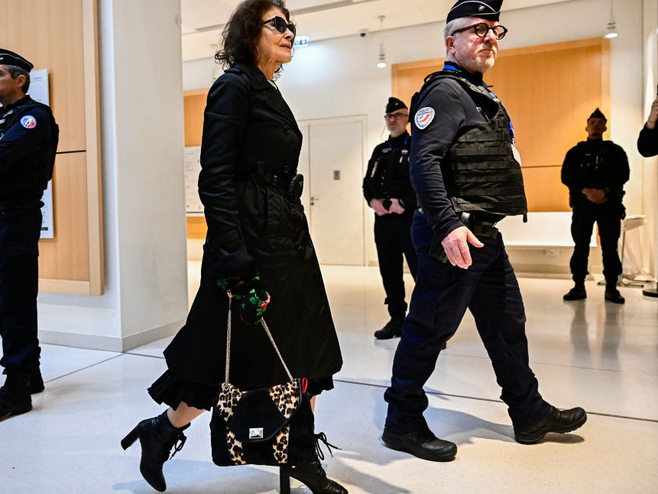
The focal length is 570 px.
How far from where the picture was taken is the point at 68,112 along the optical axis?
381cm

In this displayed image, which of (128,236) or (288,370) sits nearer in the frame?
(288,370)

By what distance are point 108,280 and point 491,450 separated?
2.72 metres

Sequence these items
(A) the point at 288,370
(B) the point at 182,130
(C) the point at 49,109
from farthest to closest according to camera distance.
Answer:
(B) the point at 182,130
(C) the point at 49,109
(A) the point at 288,370

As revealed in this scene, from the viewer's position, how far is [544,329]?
4.38 meters

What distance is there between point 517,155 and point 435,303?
0.63 m

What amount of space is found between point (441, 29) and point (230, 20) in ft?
23.0

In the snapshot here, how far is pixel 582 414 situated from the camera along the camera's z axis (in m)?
2.33

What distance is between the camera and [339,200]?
9015mm

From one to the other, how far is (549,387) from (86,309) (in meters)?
2.99

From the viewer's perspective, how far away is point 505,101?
25.4 ft

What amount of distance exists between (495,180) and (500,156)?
89 millimetres

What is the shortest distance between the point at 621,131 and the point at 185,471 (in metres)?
6.98

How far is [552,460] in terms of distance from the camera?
212 centimetres

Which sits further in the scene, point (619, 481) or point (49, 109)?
point (49, 109)

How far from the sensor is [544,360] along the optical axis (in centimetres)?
349

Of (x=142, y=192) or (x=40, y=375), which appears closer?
(x=40, y=375)

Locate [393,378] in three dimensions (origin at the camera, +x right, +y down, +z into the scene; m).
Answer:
(0.25, 0.51, 2.24)

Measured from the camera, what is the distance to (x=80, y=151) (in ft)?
12.4

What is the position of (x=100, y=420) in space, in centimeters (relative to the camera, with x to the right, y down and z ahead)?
(-103, 78, 253)

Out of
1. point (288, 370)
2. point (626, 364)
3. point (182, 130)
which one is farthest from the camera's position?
point (182, 130)

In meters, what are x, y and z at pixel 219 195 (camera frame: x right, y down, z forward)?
(-0.29, -0.14, 1.51)

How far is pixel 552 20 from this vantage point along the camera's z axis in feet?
24.4
